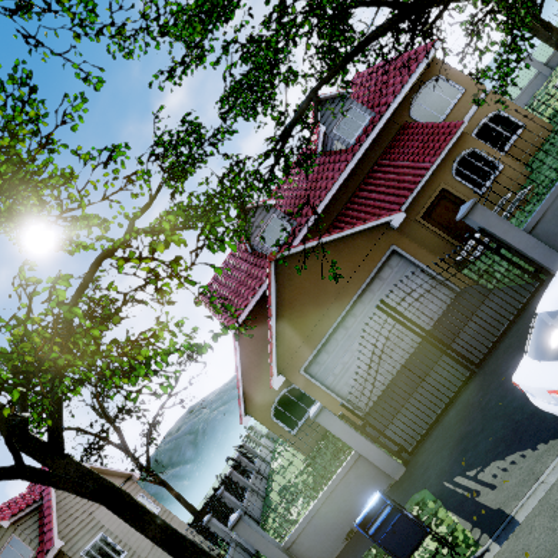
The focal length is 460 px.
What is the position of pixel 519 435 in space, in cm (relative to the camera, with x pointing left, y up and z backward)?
(-396, -265, -795)

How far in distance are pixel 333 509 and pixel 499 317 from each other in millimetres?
6324

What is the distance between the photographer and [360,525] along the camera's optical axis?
710cm

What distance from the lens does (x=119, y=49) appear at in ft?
36.0

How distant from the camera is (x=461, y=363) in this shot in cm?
1118

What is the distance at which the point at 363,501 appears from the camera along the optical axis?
10.7m

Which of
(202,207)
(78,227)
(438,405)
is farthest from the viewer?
(202,207)

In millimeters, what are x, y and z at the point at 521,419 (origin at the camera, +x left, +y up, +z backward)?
(-4104, -2463, -8236)

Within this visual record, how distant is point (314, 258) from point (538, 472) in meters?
9.91

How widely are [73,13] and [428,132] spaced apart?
15.4 m

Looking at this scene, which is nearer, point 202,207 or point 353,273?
point 202,207

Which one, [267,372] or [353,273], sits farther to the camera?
[267,372]

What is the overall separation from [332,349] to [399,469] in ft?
17.7

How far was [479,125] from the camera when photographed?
22.5m

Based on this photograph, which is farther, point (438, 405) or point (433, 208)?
point (433, 208)

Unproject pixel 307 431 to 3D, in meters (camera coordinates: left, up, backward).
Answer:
(-1.28, -7.10, -20.87)

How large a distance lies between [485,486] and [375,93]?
66.5 feet

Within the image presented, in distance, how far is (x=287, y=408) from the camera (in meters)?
21.1

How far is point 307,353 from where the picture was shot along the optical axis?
15.4 meters

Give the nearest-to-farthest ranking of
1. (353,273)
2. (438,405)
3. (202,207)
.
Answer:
(438,405)
(202,207)
(353,273)

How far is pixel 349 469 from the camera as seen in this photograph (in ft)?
35.5

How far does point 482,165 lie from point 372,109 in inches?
229

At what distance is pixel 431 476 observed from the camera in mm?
9392
